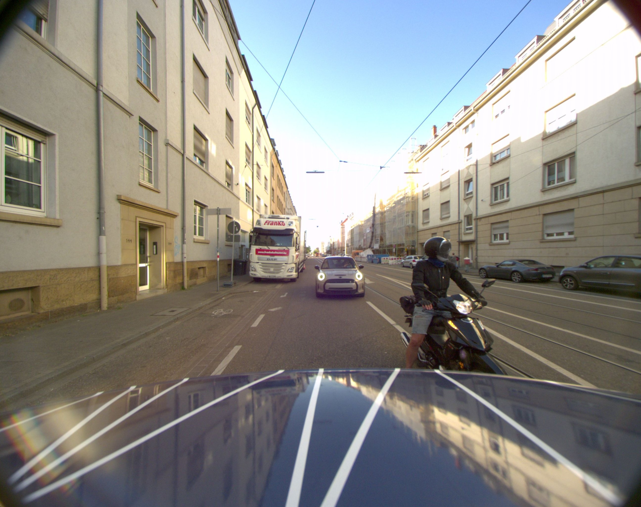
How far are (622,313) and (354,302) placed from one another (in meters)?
7.32

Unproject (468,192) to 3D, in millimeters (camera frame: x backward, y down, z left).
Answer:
(-21507, -6068, -14054)

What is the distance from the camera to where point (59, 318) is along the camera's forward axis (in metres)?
4.66

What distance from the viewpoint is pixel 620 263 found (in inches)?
321

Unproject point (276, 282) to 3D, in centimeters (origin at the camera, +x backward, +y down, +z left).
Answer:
(-1328, 155, 269)

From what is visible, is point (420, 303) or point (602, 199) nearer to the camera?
point (420, 303)

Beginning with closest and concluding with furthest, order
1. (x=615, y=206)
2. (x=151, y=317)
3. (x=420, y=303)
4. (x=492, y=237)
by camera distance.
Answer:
(x=420, y=303) → (x=151, y=317) → (x=615, y=206) → (x=492, y=237)

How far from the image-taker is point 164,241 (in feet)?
26.4

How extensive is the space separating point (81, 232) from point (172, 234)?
3.33m

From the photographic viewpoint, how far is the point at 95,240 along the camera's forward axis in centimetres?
546

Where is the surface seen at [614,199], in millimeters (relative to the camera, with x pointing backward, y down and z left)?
(-10945, -2735, -14241)

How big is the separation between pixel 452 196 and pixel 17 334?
93.1 feet

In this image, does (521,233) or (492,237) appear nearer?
(521,233)

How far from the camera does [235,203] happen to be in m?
15.5

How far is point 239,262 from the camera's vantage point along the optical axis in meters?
14.8

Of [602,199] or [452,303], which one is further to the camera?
[602,199]

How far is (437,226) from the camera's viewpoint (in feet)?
85.8

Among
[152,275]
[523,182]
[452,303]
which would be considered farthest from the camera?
[523,182]

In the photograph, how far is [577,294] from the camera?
9350 mm

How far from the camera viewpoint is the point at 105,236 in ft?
18.9

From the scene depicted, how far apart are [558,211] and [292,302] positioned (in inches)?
659

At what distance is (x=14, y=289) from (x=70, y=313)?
1131 millimetres

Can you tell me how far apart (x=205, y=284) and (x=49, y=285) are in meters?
6.68
